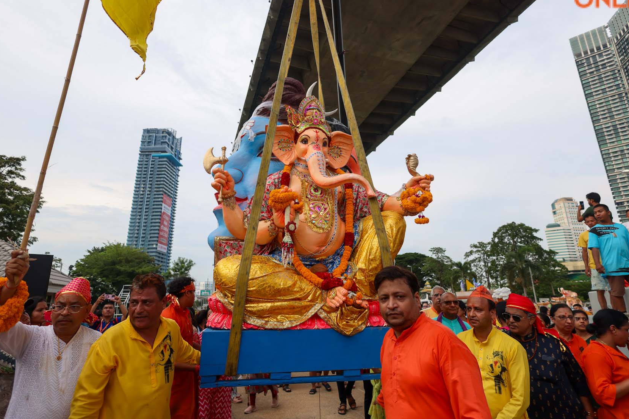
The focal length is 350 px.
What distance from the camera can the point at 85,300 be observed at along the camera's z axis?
2.21 meters

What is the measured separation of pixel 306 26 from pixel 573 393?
6672mm

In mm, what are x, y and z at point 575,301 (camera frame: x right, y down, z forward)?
(7673, 2682, 10301)

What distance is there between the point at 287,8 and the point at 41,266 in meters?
6.00

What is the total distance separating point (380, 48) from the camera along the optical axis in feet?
22.7

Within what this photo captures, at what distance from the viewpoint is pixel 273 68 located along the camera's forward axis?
24.4 ft

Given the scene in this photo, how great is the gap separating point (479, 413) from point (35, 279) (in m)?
6.58

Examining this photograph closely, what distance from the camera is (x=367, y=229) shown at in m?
3.37

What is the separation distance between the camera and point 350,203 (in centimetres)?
356

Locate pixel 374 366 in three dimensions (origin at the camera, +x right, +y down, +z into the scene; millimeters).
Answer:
(471, 1224, 2765)

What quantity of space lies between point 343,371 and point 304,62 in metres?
6.56

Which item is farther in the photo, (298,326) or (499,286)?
(499,286)

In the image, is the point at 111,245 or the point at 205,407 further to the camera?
the point at 111,245

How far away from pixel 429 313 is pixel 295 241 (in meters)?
2.62

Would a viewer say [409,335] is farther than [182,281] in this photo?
No

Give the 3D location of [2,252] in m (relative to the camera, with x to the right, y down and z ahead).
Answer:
(-10.74, 1.46, 11.90)

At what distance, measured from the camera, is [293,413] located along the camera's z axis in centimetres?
504

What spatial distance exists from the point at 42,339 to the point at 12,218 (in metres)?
19.7

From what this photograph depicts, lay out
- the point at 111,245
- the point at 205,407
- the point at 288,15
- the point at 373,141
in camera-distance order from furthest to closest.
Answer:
the point at 111,245, the point at 373,141, the point at 288,15, the point at 205,407

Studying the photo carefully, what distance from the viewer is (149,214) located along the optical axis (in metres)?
52.2

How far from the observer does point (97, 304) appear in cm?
583

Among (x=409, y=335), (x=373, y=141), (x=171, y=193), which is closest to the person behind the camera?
(x=409, y=335)

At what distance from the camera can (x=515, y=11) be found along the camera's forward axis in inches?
246
